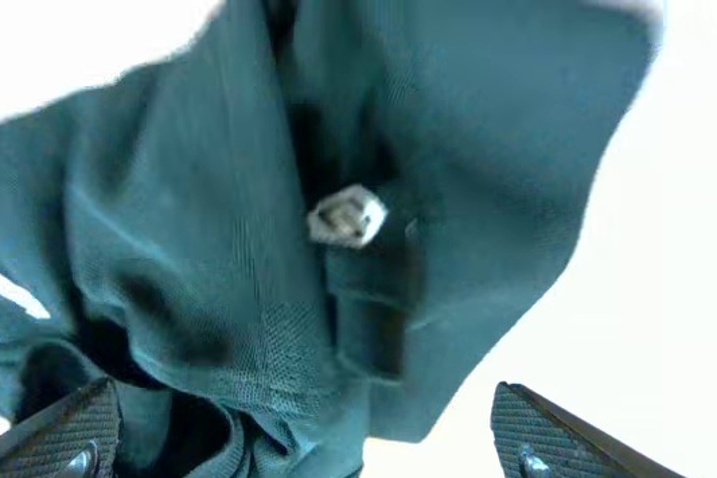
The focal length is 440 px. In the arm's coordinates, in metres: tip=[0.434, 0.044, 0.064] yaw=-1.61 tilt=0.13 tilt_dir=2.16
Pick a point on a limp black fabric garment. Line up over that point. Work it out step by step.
Limp black fabric garment: pixel (293, 364)
Spot straight below the gripper: (322, 346)
Gap right in the picture ≈ -0.007 m
Gap up in the picture ≈ -0.004 m
Picture right, in the arm's axes = (cos(yaw), sin(yaw)) = (cos(-1.61), sin(-1.61)) = (-0.039, -0.999)
Picture up, in the arm's axes = (-sin(yaw), cos(yaw)) = (0.999, -0.039)
Move = gap right × picture right + gap up × picture up = -0.007 × (-0.039, -0.999) + (-0.004) × (0.999, -0.039) = (-0.004, 0.007) m
Target = tip + move = (0.434, 0.044) + (-0.004, 0.007) = (0.430, 0.051) m
Distance to move = √((-0.004)² + 0.007²) = 0.008 m
Already lined up (within 0.02 m)? 0.008 < 0.02, so yes
